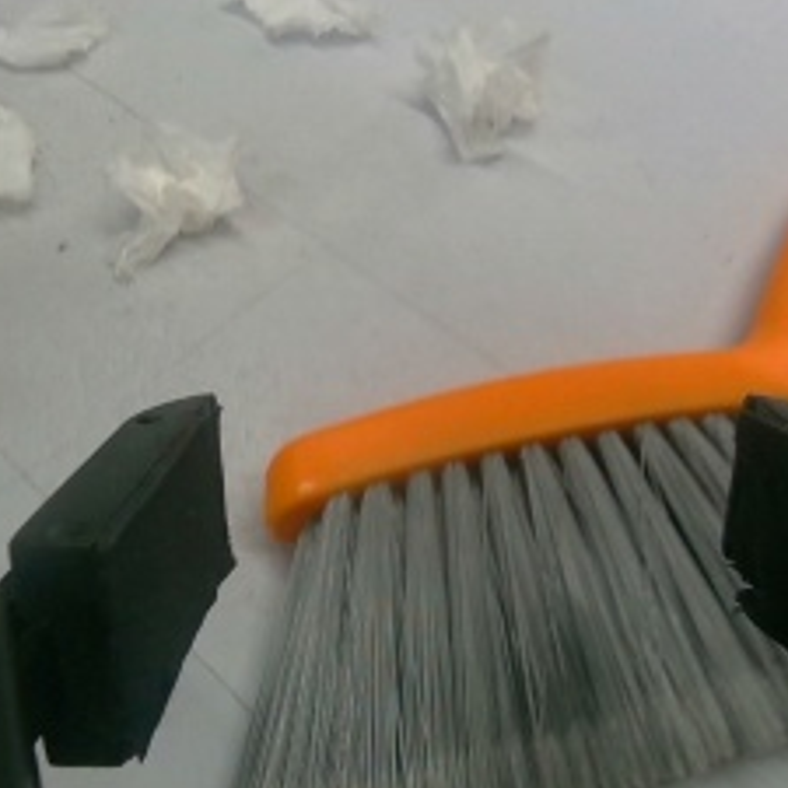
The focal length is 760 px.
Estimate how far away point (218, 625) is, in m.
0.15
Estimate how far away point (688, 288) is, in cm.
19.8
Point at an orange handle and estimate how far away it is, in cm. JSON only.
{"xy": [474, 422], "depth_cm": 15.1}
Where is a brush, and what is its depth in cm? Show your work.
Pixel: (527, 670)
Opposite edges: (519, 380), (721, 760)
Span in the image = √((721 − 519)² + (760 − 380)²) = 430 px
Physical span ≈ 7.6 cm
Depth = focal length × physical span / span in the image = 760 × 7.6 / 430 = 13.4 cm
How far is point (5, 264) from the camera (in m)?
0.19
